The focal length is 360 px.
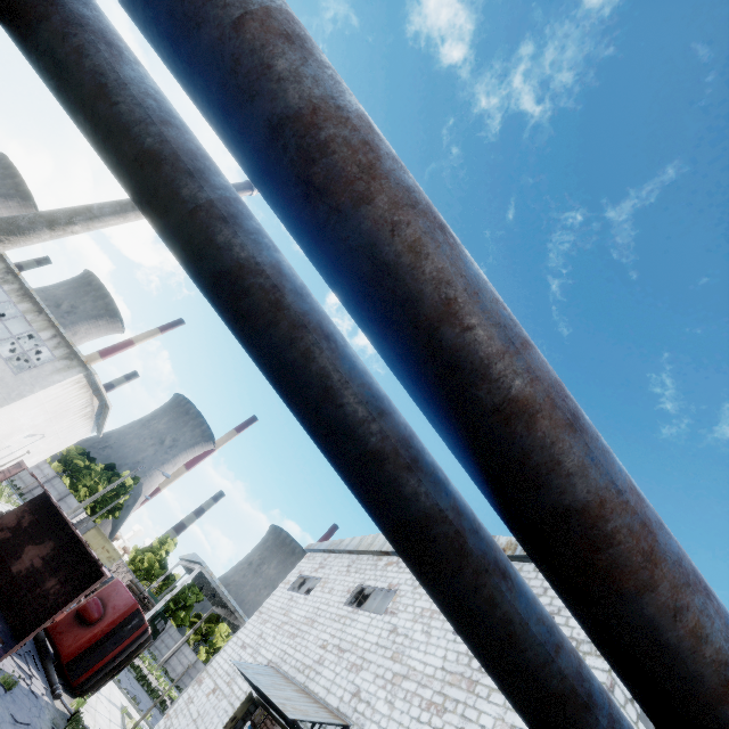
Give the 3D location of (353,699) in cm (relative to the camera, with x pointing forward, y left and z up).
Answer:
(1067, 32, -982)

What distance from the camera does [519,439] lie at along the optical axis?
142cm

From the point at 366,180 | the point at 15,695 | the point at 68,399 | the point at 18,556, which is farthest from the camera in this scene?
the point at 68,399

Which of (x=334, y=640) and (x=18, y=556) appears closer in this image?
(x=334, y=640)

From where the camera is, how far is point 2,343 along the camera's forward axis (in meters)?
47.6

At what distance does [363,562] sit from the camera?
57.0 ft

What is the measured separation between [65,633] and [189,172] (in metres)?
20.3

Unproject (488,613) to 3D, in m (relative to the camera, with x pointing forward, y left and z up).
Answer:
(2.22, -0.75, -1.52)

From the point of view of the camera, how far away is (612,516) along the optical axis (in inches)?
56.0

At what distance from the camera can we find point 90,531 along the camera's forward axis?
51156 millimetres

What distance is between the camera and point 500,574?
2.29 meters

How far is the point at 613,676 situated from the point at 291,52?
35.5 feet

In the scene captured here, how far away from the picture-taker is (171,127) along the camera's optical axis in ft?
7.30

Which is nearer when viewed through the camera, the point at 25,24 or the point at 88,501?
the point at 25,24

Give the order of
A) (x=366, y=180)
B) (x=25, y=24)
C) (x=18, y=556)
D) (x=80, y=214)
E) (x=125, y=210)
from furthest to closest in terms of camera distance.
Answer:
(x=18, y=556), (x=125, y=210), (x=80, y=214), (x=25, y=24), (x=366, y=180)

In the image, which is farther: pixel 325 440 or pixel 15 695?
pixel 15 695

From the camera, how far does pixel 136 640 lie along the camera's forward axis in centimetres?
1599

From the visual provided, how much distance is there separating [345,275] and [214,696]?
69.6 ft

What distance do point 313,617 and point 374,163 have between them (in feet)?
61.9

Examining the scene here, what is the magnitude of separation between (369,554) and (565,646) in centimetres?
1685

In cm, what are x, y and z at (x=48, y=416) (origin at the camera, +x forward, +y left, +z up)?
(2475, 2146, -352)

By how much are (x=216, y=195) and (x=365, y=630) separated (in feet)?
49.6

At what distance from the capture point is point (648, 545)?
145 cm
